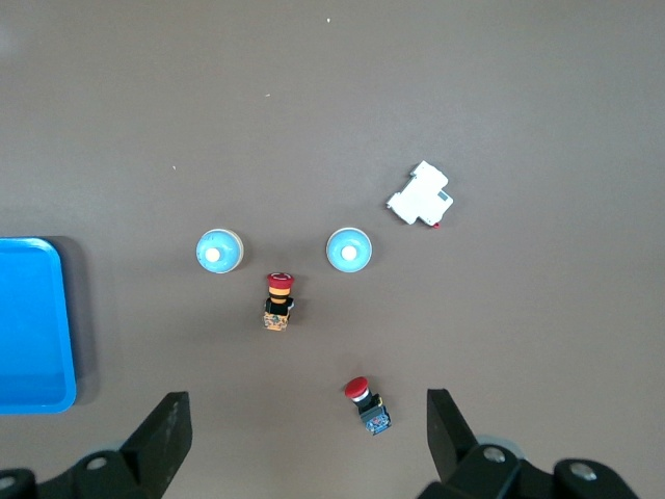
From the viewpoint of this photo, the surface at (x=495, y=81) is 21.2 in away.
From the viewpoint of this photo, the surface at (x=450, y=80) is 21.3 in away.
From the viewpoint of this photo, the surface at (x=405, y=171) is 22.0 in away.
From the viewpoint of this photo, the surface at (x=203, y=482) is 24.9 in away.
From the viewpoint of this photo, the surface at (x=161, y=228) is 22.9 in away.
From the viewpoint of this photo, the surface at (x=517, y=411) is 23.6 in away.
